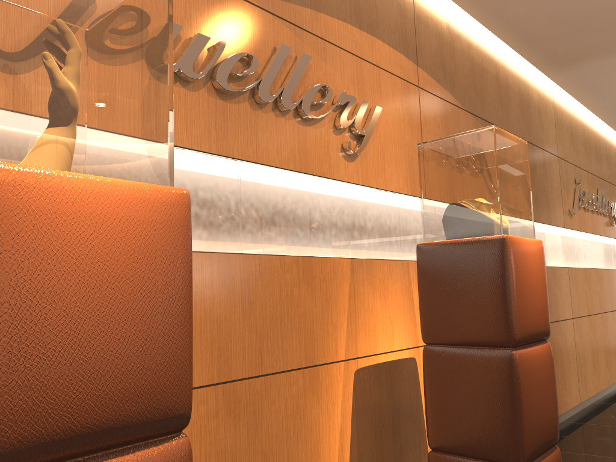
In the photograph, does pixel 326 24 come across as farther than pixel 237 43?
Yes

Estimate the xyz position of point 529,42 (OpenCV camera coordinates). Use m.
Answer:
(1.87, -1.59, 4.50)

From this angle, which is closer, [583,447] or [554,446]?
[554,446]

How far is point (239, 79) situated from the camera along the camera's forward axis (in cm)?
233

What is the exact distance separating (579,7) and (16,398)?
4.43 metres

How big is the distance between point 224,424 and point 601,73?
503cm

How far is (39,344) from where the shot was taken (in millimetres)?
840

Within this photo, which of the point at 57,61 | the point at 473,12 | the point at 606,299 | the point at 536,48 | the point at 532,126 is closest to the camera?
the point at 57,61

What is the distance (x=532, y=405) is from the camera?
2282 millimetres

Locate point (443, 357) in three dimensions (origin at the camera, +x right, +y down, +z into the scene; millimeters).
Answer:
(625, 583, 2469)

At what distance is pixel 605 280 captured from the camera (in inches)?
253

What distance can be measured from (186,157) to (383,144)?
4.60ft

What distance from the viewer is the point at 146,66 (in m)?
1.09

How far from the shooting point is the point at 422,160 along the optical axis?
8.68 feet

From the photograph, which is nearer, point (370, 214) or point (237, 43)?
point (237, 43)

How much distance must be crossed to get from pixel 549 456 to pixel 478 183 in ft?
4.18

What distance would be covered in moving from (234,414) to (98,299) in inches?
53.4

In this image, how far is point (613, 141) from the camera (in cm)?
750

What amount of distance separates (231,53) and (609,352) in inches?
233

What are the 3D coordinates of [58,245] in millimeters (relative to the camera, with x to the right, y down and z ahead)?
(-411, 23, 878)

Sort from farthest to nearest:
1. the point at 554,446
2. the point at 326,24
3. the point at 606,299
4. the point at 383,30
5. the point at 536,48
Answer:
the point at 606,299 → the point at 536,48 → the point at 383,30 → the point at 326,24 → the point at 554,446

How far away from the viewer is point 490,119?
434 centimetres

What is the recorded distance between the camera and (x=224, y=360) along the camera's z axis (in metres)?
2.11
